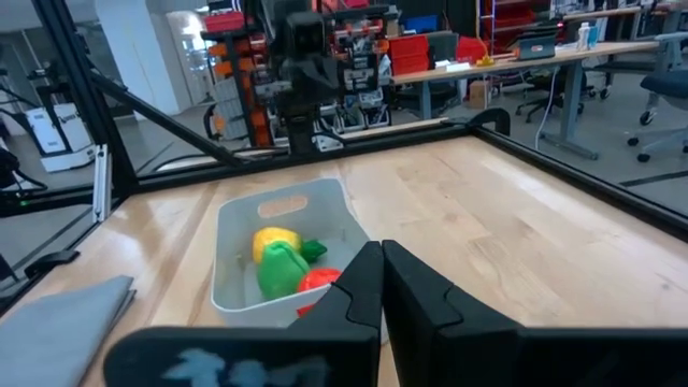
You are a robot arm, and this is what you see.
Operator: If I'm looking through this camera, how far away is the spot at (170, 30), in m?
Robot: The depth is 4.56 m.
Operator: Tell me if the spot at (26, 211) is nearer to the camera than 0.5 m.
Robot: No
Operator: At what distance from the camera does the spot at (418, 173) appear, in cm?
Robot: 59 cm.
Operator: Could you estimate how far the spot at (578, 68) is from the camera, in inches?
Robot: 95 in or so.
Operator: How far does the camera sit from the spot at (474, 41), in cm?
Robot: It's roughly 226 cm from the lens.
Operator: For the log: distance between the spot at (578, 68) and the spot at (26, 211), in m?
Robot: They're about 2.99 m apart.
